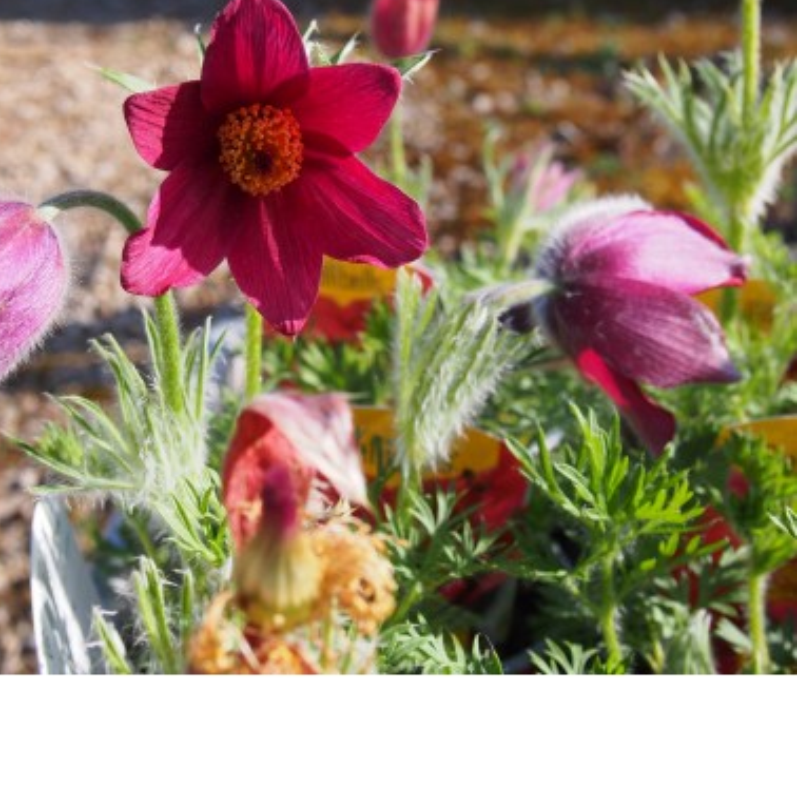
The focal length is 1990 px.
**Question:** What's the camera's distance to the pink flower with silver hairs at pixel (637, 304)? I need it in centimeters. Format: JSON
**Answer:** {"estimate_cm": 40.0}

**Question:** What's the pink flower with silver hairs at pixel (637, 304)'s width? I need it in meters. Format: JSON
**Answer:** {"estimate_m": 0.042}

